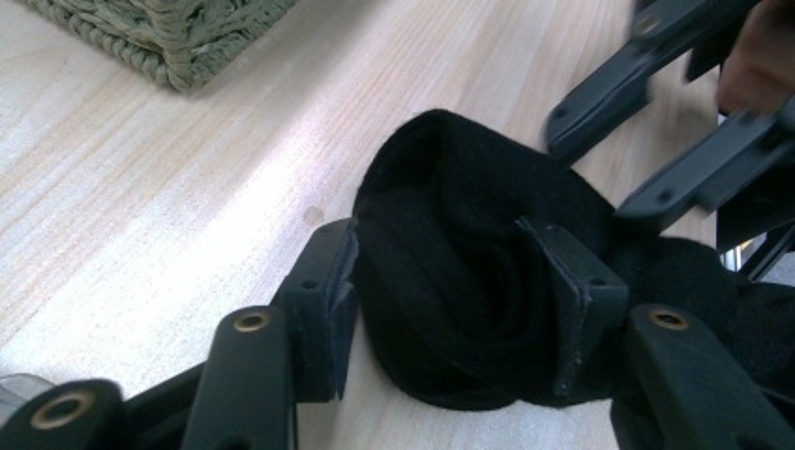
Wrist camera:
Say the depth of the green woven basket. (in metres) approximately 0.105 m
